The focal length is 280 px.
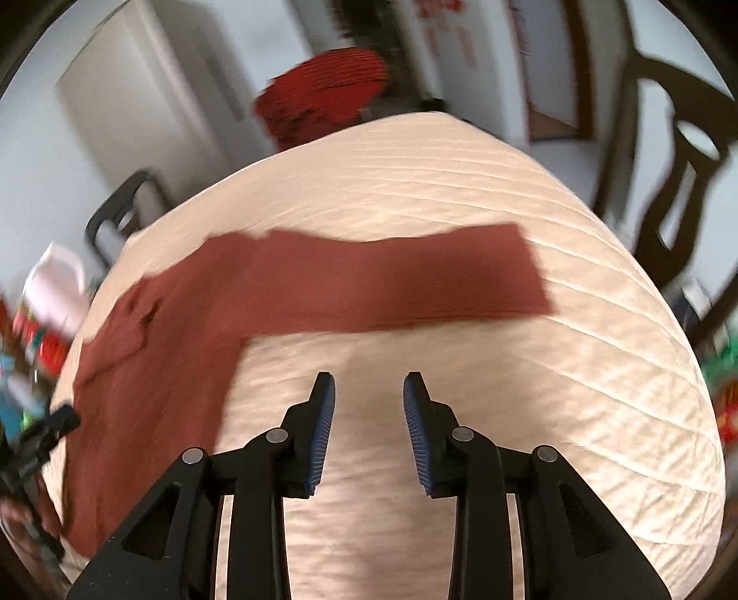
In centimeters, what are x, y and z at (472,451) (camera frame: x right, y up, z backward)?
(2.9, -3.9, -6.8)

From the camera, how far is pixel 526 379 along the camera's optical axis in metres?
0.12

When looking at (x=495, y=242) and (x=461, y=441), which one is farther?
(x=495, y=242)

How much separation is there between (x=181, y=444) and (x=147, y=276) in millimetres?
308

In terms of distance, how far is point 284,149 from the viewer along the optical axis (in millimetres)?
851

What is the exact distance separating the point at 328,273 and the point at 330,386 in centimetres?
10.4

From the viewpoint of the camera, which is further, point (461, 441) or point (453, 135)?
point (453, 135)

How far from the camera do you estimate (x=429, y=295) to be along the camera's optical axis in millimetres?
165

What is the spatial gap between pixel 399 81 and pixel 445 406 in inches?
141.79

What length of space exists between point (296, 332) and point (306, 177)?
0.891 ft

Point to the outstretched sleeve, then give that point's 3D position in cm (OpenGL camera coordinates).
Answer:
[415, 282], at (3.0, 1.7, -17.4)

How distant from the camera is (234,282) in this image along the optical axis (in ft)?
0.73

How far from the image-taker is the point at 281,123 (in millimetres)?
767

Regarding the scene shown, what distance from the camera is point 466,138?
11.92 inches

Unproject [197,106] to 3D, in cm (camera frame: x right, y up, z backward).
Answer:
(-64.3, 76.7, -72.0)

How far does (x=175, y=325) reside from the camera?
220 mm

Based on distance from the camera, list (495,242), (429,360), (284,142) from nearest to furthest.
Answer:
1. (429,360)
2. (495,242)
3. (284,142)

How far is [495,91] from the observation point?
4.987 feet
